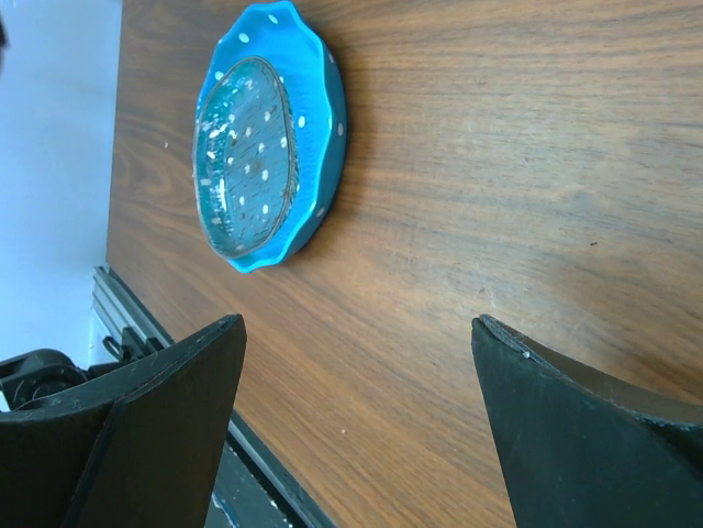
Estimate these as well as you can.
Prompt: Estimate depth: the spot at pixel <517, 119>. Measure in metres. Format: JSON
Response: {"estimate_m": 0.201}

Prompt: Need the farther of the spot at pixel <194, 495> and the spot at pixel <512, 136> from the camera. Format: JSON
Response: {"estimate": "spot at pixel <512, 136>"}

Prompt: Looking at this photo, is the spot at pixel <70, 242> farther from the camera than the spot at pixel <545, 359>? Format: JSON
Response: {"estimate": true}

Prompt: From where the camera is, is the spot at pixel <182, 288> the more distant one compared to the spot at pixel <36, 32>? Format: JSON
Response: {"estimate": false}

